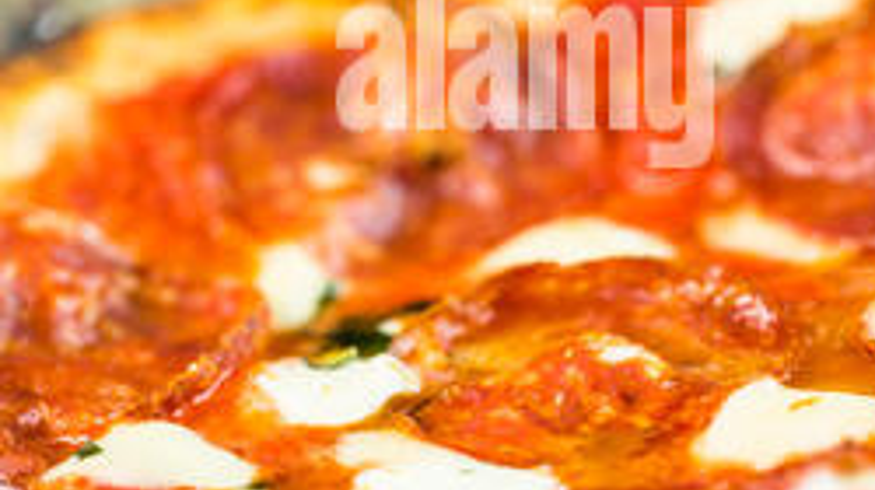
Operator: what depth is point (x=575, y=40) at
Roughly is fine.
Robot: It's 838 mm away.
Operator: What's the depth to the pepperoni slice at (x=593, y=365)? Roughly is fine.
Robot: 685 mm.
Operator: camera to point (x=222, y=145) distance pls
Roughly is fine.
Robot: It's roughly 812 mm from the lens.
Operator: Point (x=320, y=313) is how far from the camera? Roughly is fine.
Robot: It's 744 mm away.
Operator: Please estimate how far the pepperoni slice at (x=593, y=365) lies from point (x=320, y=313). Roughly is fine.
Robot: Just about 77 mm.
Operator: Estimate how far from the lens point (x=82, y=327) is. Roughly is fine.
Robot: 740 mm from the camera.
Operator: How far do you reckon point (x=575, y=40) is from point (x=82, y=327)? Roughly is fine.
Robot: Just about 145 mm.
